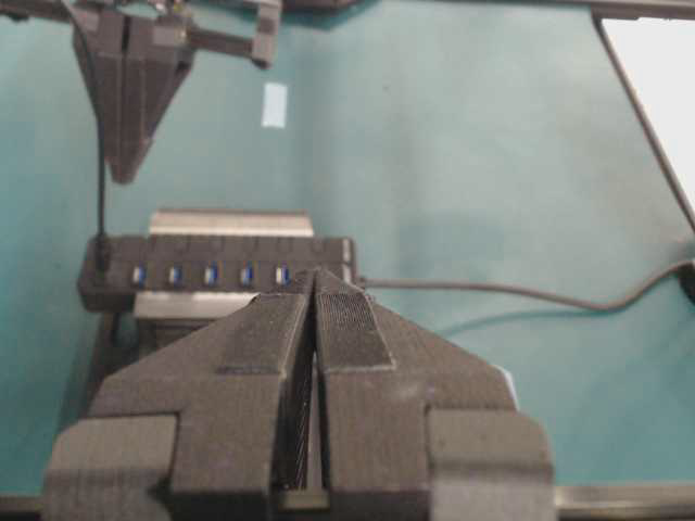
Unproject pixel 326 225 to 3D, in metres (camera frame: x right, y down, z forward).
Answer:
(-0.006, -0.022, 0.495)

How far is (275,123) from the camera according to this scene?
562 millimetres

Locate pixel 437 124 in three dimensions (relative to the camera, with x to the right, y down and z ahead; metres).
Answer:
(0.085, -0.110, 0.574)

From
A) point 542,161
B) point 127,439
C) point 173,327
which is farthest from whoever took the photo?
point 542,161

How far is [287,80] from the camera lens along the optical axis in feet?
1.965

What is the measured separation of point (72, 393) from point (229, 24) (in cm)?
39.1

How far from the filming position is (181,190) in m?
0.508

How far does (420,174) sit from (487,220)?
65 mm

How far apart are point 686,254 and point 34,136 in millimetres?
498

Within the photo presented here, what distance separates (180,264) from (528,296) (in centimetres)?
22.9

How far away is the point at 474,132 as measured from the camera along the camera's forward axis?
1.867 ft

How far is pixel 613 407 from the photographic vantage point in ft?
1.361

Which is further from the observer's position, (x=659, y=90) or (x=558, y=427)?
(x=659, y=90)

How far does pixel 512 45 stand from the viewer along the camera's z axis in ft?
2.148

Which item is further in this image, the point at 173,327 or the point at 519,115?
the point at 519,115

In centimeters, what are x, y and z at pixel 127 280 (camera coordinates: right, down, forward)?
(-11.8, 1.4, 39.2)

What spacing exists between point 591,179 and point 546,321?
15.0 cm

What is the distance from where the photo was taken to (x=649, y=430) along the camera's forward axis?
0.407 meters

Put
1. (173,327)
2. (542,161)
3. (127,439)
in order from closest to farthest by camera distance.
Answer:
(127,439)
(173,327)
(542,161)

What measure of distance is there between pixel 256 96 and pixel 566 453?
369mm

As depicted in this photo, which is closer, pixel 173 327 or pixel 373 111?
pixel 173 327

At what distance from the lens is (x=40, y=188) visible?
0.501 meters

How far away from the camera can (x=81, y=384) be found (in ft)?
1.325
